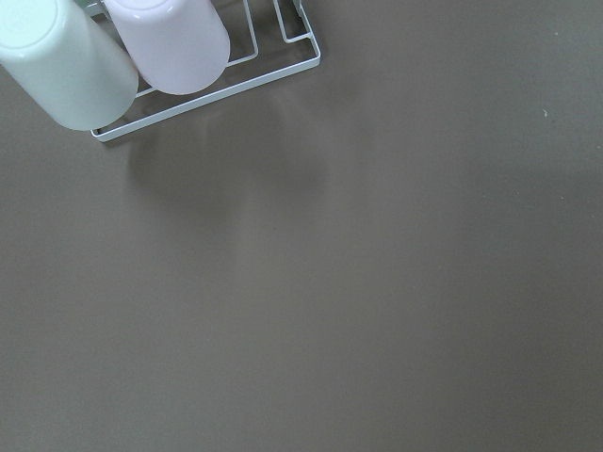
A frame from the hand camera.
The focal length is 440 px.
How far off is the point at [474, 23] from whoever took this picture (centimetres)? 44.1 centimeters.
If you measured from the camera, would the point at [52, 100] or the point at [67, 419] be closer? The point at [52, 100].
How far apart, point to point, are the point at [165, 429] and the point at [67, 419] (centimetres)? 8.8 centimeters.
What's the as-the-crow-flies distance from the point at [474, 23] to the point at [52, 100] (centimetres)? 39.2 centimeters.
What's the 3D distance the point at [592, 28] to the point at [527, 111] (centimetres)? 11.6 centimeters.
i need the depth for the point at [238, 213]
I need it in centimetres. 41.3 centimeters.
